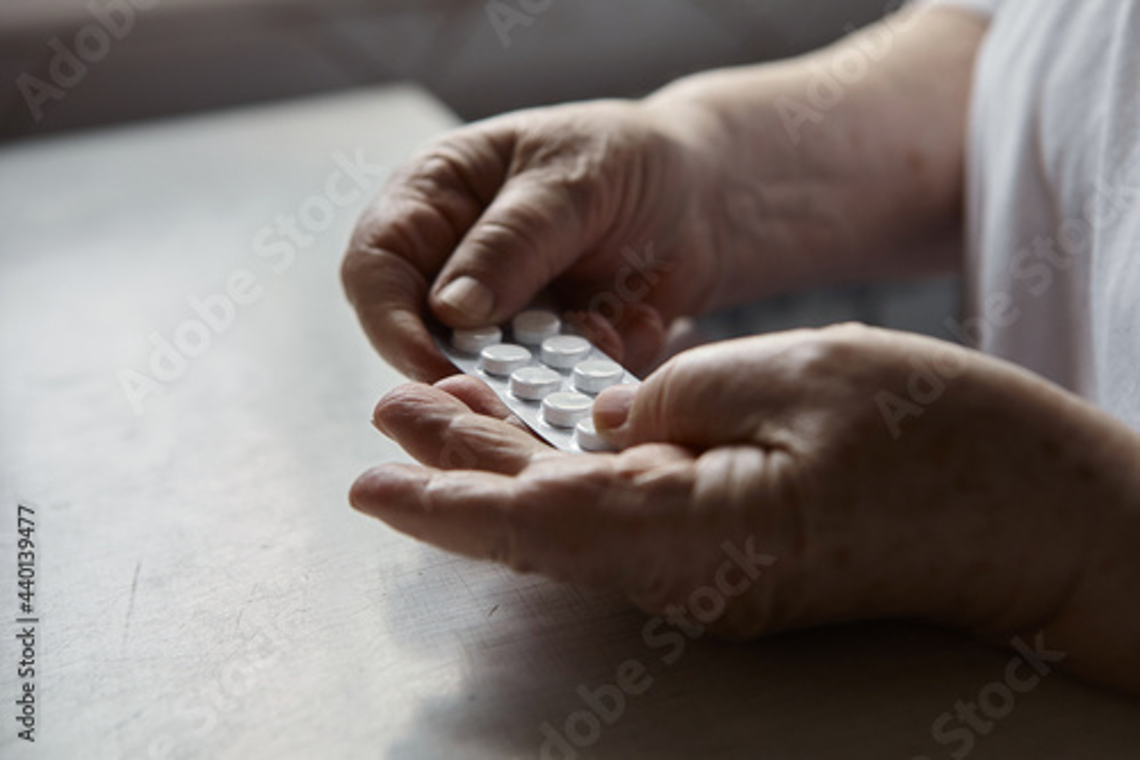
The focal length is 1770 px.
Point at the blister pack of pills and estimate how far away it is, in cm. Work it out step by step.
Position in the image: (541, 375)
Endpoints: (438, 334), (609, 448)
Apparent size = √((609 − 438)² + (448 − 334)²) = 206 px
True size ≈ 5.2 cm
Distance from the camera = focal length × true size / apparent size = 1770 × 5.2 / 206 = 44.7 cm
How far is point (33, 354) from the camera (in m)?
0.53
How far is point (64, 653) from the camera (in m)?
0.39
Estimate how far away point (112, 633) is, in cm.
39.7
